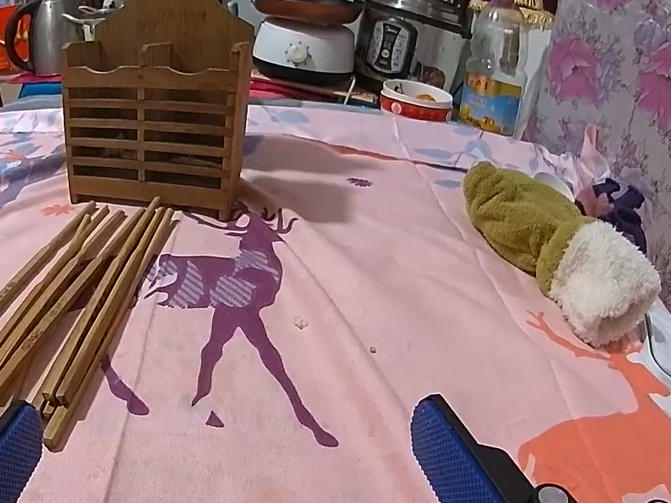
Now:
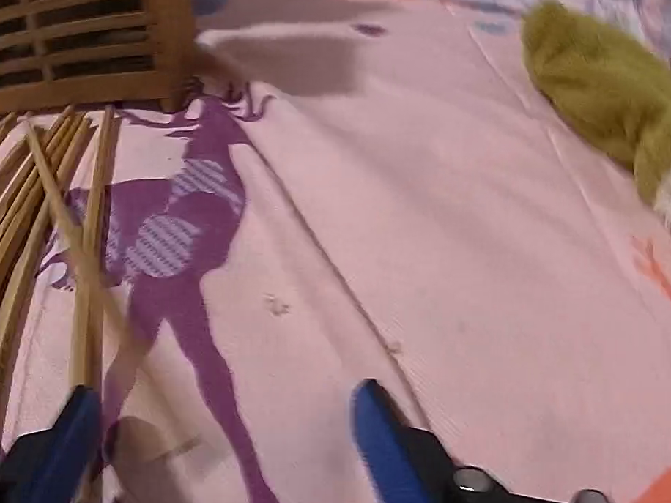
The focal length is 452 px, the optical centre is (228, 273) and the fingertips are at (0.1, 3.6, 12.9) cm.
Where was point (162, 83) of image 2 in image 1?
[222, 200]
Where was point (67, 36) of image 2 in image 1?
[163, 152]
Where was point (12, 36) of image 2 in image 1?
[121, 141]
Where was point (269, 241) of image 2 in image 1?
[297, 295]
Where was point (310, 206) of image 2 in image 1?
[323, 280]
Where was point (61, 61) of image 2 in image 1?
[153, 169]
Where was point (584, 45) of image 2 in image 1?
[506, 192]
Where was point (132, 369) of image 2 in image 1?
[218, 348]
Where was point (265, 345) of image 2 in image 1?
[298, 342]
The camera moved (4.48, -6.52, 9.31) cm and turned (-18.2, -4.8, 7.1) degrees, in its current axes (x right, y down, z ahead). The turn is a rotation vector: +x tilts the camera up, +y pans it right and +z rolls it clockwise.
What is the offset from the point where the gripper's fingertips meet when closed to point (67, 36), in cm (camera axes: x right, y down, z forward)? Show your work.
In image 1: (163, 152)
Lens distortion: too large to triangulate
Depth: about 20.8 cm
Right of the camera: about -8.7 cm
Down from the camera: about -12.8 cm
Offset = (right, down, depth) - fingertips = (-8.7, -12.8, 20.8) - (0.1, 3.6, 12.9) = (-8.8, -16.4, 7.9) cm
Would the fingertips close on that exact spot? no
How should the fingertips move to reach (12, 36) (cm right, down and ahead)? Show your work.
In image 1: (121, 141)
Lens distortion: too large to triangulate
Depth: about 20.6 cm
Right of the camera: about -12.1 cm
Down from the camera: about -13.3 cm
Offset = (right, down, depth) - fingertips = (-12.1, -13.3, 20.6) - (0.1, 3.6, 12.9) = (-12.2, -16.9, 7.7) cm
Would the fingertips close on that exact spot? no
